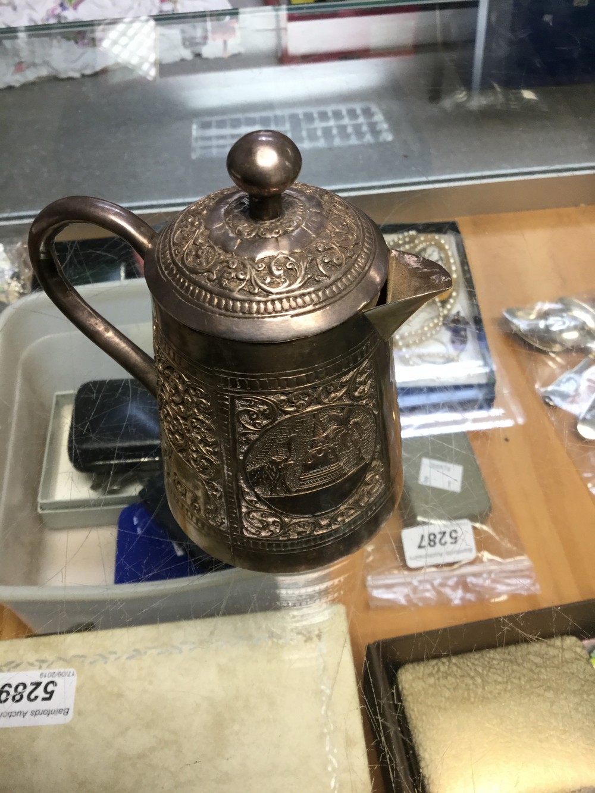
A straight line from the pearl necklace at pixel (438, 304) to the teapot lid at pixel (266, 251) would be 23 cm long.
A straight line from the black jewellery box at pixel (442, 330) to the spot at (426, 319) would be 1 cm long.
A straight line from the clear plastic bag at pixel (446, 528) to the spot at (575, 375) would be 12 cm long.
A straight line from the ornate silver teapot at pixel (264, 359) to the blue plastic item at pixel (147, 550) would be 15 cm long.
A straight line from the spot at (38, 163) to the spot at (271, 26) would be 19 cm long.
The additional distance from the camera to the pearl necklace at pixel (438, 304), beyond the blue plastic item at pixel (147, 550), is 10 cm.
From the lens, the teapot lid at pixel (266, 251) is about 35 cm away.
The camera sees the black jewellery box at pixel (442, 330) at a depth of 56 cm.
